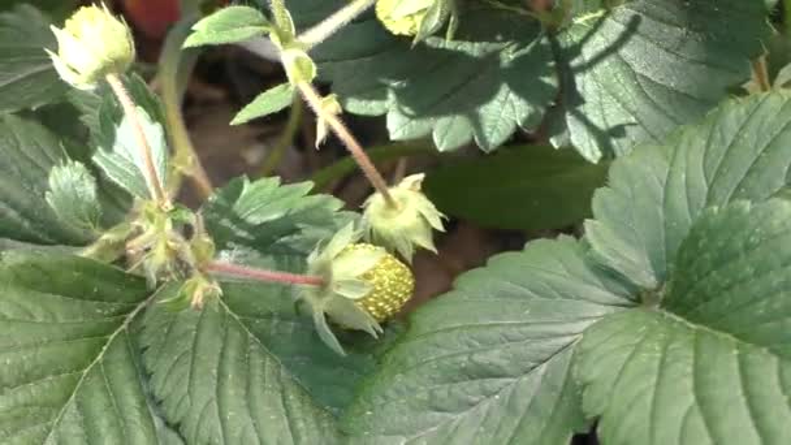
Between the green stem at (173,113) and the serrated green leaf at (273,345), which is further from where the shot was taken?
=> green stem
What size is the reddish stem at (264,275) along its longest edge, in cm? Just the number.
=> 2
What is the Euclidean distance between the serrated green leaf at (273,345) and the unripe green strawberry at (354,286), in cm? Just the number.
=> 2
